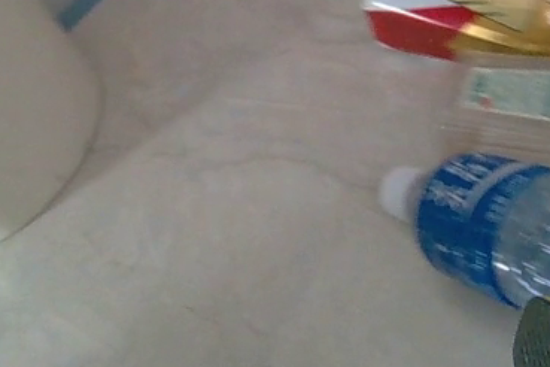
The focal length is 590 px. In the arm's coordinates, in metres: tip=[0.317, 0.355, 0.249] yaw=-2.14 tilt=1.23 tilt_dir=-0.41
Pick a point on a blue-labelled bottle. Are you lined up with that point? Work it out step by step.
Blue-labelled bottle: at (516, 229)
Going straight down, the gripper lands: below the picture
Offset right in the picture ≈ 0.062 m
Offset up in the picture ≈ 0.090 m
Picture right, in the arm's axes = (cos(yaw), sin(yaw)) = (cos(-2.14), sin(-2.14)) = (-0.539, -0.842)
Picture up, in the arm's axes = (-sin(yaw), cos(yaw)) = (0.842, -0.539)
Move = offset right * picture right + offset up * picture up = 0.062 * (-0.539, -0.842) + 0.090 * (0.842, -0.539) = (0.042, -0.101) m
New position = tip + move = (0.317, 0.355) + (0.042, -0.101) = (0.359, 0.254) m
Distance to move = sqrt(0.042^2 + (-0.101)^2) = 0.109 m
Lined up (within 0.02 m)? 0.109 >= 0.02, so no
